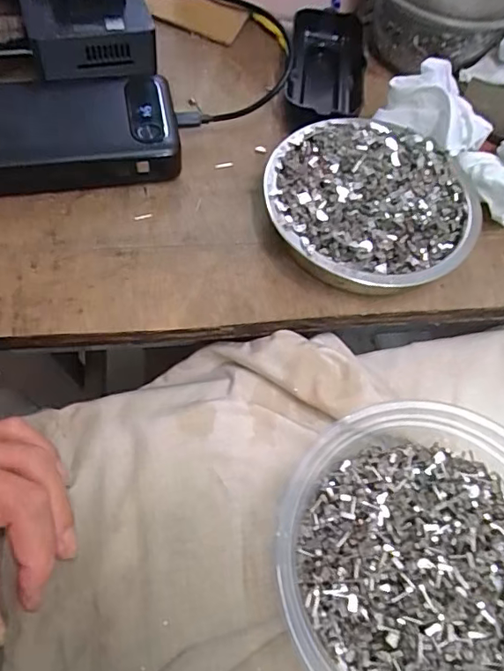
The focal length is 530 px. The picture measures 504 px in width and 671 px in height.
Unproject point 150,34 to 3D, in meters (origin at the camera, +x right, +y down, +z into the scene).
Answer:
(-0.063, -0.186, 0.324)

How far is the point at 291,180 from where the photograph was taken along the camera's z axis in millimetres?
300

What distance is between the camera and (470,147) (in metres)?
0.33

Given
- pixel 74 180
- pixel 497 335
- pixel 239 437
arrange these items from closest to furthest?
1. pixel 239 437
2. pixel 74 180
3. pixel 497 335

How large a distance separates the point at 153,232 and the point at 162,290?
41 mm

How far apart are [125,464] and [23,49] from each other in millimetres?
262

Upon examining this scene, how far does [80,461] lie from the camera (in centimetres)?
26.8

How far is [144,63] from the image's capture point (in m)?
0.34

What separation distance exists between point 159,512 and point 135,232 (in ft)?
0.51

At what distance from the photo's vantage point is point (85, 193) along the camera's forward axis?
1.038ft

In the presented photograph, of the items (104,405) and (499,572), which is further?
(104,405)

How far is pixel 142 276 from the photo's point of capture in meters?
0.29

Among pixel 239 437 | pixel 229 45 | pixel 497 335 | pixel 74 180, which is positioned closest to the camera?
pixel 239 437

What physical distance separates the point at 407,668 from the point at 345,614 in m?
0.03

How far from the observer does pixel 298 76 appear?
1.209 ft

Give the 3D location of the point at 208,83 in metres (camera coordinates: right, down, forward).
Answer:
(-0.031, -0.177, 0.370)

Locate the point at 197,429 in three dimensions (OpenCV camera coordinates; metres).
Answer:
(-0.029, 0.050, 0.279)

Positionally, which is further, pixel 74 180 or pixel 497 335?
pixel 497 335

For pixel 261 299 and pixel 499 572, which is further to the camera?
pixel 261 299

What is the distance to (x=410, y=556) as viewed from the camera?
8.56 inches

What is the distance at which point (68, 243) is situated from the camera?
0.30 m

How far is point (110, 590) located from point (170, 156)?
0.23 m

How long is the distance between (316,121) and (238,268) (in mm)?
107
